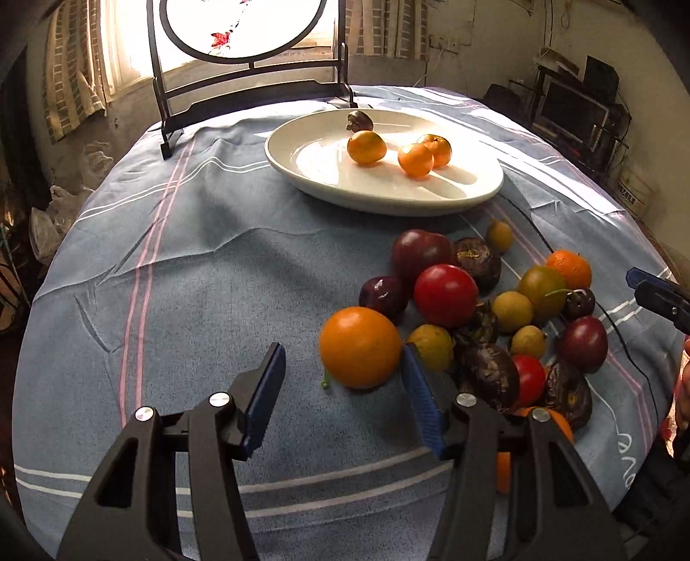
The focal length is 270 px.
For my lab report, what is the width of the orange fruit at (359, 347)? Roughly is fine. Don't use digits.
Four centimetres.
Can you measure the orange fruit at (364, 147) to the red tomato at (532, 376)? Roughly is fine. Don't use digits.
Twenty-four centimetres.
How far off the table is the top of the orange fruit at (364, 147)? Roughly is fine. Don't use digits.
Four centimetres.
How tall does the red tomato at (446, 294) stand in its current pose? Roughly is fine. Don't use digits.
Four centimetres.
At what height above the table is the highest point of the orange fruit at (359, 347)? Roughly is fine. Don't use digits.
Four centimetres.
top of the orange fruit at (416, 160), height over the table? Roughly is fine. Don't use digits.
Four centimetres.
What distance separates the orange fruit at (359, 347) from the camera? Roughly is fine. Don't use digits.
Ten centimetres.
